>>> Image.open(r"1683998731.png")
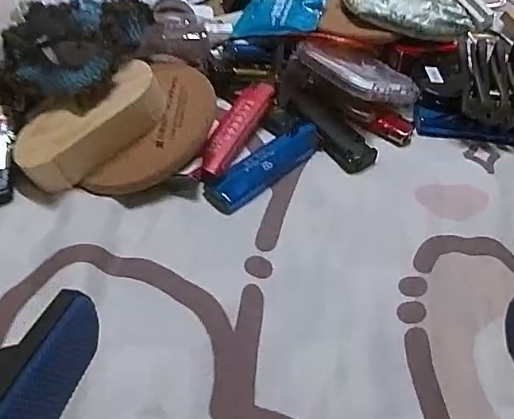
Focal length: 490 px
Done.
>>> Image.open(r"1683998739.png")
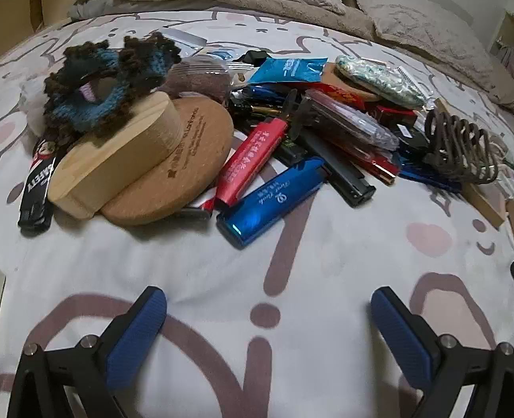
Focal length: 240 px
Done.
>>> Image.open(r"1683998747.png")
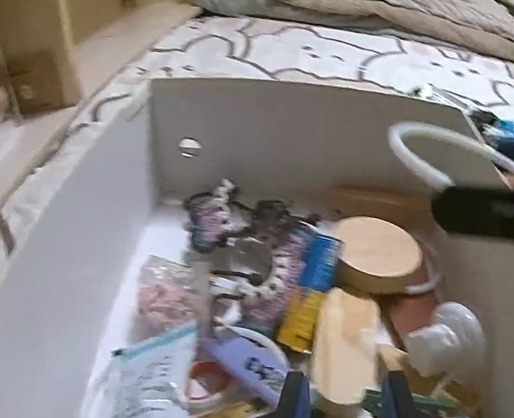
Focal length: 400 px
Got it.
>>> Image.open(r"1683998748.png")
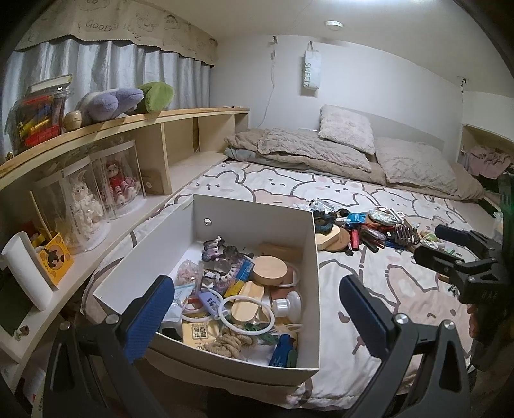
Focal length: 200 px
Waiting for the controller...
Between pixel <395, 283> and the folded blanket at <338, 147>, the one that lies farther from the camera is the folded blanket at <338, 147>.
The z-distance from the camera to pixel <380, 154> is 1.057 m.
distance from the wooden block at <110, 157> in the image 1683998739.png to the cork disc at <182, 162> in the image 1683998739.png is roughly 0.038 m
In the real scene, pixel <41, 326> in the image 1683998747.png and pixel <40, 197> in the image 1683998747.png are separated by 0.240 m, point to point.
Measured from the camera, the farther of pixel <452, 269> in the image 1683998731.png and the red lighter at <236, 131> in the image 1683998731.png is the red lighter at <236, 131> in the image 1683998731.png.
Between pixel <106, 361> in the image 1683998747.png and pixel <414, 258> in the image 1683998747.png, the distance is 0.228 m.
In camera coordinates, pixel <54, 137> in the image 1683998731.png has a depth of 0.244 m.
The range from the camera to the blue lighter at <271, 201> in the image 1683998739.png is 0.132 m.
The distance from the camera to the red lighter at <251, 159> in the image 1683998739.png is 0.146 m.
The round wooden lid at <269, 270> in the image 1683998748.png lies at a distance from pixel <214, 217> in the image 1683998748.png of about 0.176 m.
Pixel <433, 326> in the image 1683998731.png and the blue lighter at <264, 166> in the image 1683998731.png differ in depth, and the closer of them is pixel <433, 326> in the image 1683998731.png.
